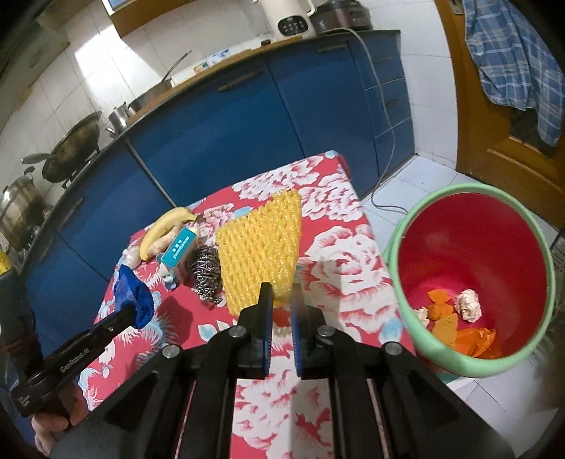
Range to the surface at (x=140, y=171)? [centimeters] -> 50.8 cm.
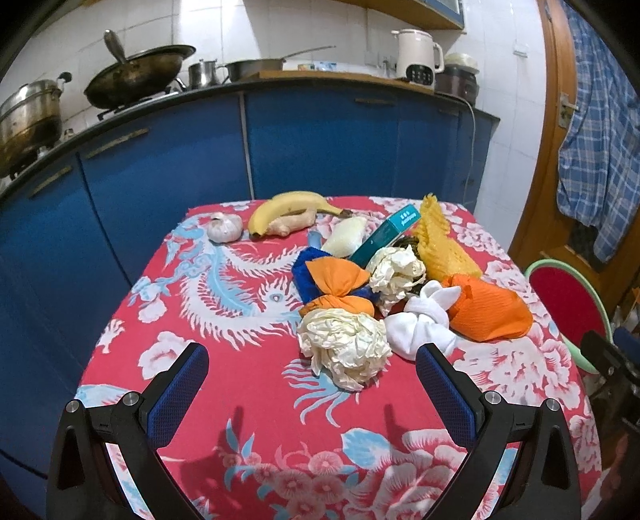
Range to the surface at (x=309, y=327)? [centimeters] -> 17.8 cm.
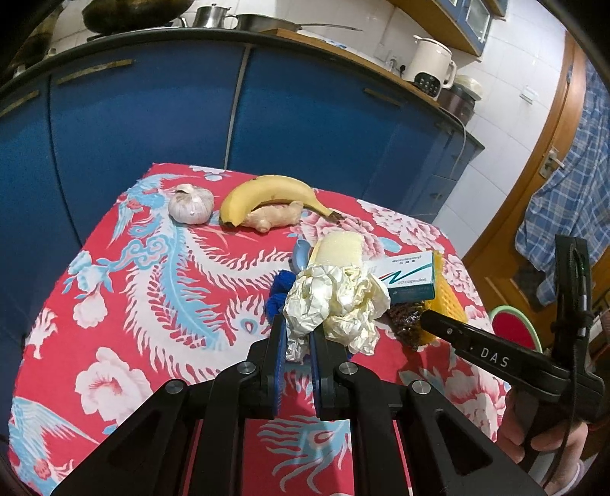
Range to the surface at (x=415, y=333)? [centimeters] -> 20.2 cm.
